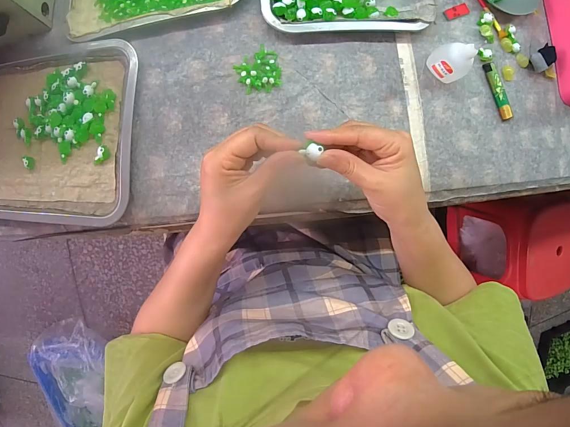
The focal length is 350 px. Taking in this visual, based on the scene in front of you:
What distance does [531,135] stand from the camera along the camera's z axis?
0.391 m

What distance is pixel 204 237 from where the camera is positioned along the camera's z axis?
0.962 ft

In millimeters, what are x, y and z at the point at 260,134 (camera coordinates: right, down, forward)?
(-19, -60, 259)

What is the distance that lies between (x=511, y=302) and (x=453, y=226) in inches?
29.26

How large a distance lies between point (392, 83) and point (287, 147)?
0.193m

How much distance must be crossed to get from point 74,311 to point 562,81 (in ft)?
4.907

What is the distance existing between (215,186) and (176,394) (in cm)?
16.5

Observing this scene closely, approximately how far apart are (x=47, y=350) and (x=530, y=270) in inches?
59.40

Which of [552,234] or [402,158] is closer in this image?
[402,158]

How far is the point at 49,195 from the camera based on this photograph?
0.349 m

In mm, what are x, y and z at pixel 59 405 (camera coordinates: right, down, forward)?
(-866, 742, 962)

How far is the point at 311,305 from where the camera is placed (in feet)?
1.012

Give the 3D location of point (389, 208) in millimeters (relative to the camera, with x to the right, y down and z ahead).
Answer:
(86, -4, 279)

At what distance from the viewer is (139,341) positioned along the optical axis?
0.325m

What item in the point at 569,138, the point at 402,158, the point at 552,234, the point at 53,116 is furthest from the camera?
the point at 552,234

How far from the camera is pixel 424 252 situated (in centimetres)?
31.1

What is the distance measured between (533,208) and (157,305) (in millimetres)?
846

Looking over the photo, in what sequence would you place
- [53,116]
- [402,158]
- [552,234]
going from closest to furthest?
[402,158] → [53,116] → [552,234]

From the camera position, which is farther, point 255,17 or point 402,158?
point 255,17

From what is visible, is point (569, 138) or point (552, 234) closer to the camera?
point (569, 138)

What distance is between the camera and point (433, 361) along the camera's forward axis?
233 mm

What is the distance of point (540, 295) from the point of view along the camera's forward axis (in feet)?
2.444

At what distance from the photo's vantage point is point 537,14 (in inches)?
14.62
